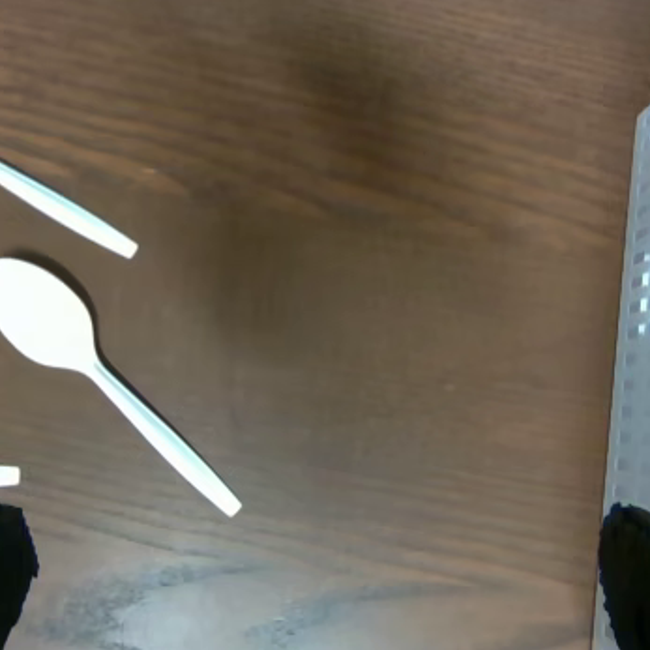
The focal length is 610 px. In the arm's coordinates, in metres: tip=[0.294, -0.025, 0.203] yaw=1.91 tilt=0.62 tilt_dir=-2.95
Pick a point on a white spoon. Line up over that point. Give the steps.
White spoon: pixel (34, 306)
Spot straight below the gripper: (262, 459)
Error right in the picture ≈ -0.115 m
Error up in the picture ≈ 0.074 m
Picture right, in the arm's axes = (cos(yaw), sin(yaw)) = (cos(1.91), sin(1.91)) = (-0.333, 0.943)
Picture up, in the arm's axes = (-sin(yaw), cos(yaw)) = (-0.943, -0.333)
Move = error right × picture right + error up × picture up = -0.115 × (-0.333, 0.943) + 0.074 × (-0.943, -0.333) = (-0.031, -0.133) m
Goal = tip + move = (0.294, -0.025) + (-0.031, -0.133) = (0.263, -0.158) m
Distance to move = √((-0.031)² + (-0.133)²) = 0.137 m
Already lined up (within 0.02 m)? 0.137 ≥ 0.02, so no
